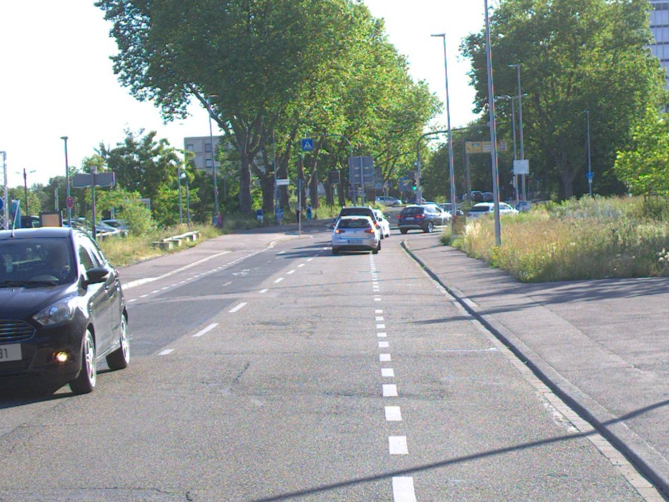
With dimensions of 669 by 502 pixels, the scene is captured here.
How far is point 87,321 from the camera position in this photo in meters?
17.0

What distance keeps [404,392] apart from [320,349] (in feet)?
15.3

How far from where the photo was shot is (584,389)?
613 inches

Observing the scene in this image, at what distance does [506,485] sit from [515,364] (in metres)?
7.83

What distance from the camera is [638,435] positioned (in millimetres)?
12201

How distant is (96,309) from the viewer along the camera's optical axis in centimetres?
1710

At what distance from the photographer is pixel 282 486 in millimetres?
10146

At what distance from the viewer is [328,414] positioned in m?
13.6

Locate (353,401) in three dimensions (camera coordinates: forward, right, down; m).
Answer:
(14.40, 0.15, 1.17)

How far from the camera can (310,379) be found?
16.5 m

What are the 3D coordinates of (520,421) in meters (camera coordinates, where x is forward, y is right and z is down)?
(13.17, 1.34, 1.21)

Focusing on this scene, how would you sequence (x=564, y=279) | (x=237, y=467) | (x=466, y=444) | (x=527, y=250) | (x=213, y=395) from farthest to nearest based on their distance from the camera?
(x=527, y=250) > (x=564, y=279) > (x=213, y=395) > (x=466, y=444) > (x=237, y=467)

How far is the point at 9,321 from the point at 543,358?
17.6 feet

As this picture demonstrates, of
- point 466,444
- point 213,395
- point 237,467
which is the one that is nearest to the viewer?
point 237,467

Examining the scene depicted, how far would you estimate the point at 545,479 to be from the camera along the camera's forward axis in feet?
34.6

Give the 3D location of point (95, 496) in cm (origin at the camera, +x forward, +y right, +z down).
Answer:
(988, -128, 130)

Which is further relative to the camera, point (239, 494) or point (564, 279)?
point (564, 279)

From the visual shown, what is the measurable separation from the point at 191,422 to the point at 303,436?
1.20m

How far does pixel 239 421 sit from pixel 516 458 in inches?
102

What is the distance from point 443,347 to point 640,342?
6.97 ft

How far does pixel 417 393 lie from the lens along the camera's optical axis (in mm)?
15245

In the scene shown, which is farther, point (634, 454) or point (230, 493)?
point (634, 454)
